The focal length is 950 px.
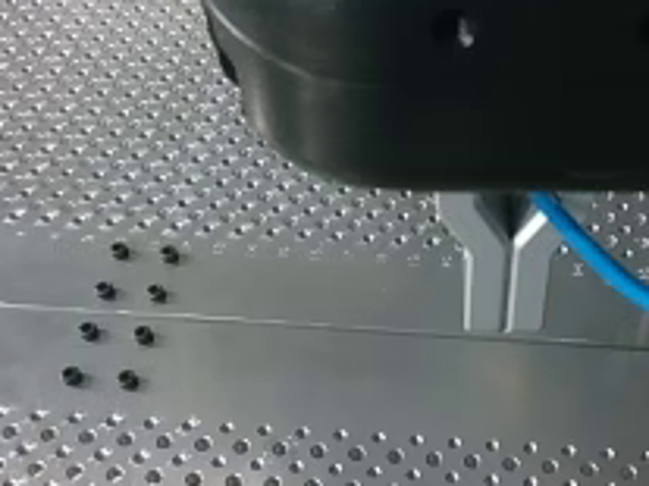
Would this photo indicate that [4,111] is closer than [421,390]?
No

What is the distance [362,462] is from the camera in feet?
1.597

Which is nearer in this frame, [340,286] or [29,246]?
[340,286]

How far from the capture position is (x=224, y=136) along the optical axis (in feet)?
2.166

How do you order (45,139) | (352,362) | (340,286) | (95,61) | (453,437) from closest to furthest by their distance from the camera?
(453,437) < (352,362) < (340,286) < (45,139) < (95,61)

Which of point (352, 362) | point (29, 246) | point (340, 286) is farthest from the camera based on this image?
point (29, 246)

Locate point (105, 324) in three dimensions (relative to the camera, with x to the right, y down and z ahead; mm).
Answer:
(-124, 47, 559)

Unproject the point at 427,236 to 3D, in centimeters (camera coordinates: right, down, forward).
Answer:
(6.4, -0.4, 58.7)

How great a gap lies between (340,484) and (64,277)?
21.6 cm

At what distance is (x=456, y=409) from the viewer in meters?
0.503

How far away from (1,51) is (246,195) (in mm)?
243

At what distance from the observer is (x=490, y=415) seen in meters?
0.500

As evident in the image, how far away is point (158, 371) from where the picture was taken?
534mm

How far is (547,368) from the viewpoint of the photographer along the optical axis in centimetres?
51.7

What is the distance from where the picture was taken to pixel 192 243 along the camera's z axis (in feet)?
1.959

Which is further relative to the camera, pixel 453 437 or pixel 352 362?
pixel 352 362

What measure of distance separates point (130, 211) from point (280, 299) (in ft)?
0.404

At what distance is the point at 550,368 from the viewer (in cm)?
51.6

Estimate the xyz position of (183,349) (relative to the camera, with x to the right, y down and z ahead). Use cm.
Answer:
(-7.8, 6.0, 54.3)

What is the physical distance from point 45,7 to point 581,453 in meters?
0.535

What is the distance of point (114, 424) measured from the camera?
0.518m

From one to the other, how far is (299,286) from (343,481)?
0.130 metres

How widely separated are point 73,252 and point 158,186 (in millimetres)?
70
